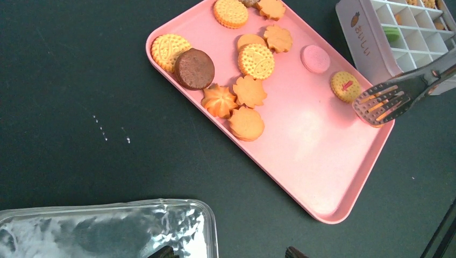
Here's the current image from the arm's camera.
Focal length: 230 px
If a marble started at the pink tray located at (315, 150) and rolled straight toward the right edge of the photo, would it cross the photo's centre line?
No.

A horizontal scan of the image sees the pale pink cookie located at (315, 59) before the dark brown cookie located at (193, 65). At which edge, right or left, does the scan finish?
Left.

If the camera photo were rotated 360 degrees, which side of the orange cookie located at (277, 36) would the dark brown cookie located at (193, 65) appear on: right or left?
Left.

